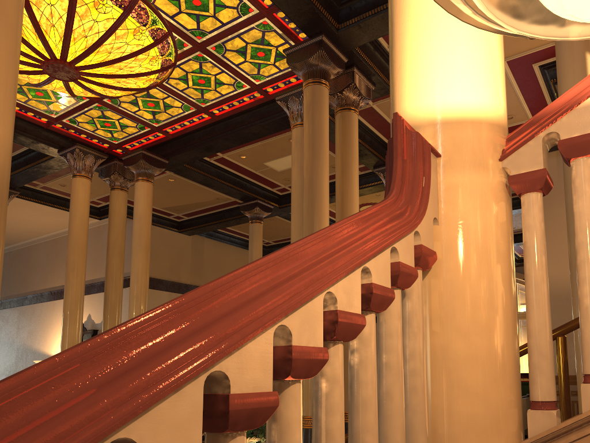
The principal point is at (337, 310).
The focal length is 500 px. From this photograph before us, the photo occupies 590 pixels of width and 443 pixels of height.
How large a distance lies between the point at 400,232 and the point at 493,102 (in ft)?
1.91

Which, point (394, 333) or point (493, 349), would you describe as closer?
point (394, 333)

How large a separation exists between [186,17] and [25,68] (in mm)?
2330

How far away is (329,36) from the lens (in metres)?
6.67

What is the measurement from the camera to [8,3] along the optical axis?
3.38 meters

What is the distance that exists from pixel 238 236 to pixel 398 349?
16.6 meters

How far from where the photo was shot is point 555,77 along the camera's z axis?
7.87 meters

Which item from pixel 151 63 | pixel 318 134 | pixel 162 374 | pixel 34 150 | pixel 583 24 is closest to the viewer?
pixel 162 374

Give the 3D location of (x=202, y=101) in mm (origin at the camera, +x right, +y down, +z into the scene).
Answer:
(-2343, -3638, 8703)

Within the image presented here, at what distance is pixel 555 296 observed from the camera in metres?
10.4

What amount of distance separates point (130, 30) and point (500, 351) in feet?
23.2

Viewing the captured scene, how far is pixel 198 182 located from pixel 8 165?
853 cm

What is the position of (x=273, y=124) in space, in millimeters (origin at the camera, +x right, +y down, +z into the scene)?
(-1132, -3334, 8991)

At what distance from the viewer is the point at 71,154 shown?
9708 mm

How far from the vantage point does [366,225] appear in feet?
3.48

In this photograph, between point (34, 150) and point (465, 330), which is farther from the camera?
point (34, 150)

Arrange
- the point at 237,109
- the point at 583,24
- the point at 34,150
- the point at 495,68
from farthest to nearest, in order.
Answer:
1. the point at 34,150
2. the point at 237,109
3. the point at 495,68
4. the point at 583,24

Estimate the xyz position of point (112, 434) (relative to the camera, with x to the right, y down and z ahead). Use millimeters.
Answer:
(-218, 122, 495)

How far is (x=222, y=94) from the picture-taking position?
851 cm

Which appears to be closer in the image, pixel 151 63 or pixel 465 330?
pixel 465 330

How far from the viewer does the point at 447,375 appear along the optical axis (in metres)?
1.29

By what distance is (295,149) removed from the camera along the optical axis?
790 cm

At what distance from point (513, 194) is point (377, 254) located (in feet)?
45.3
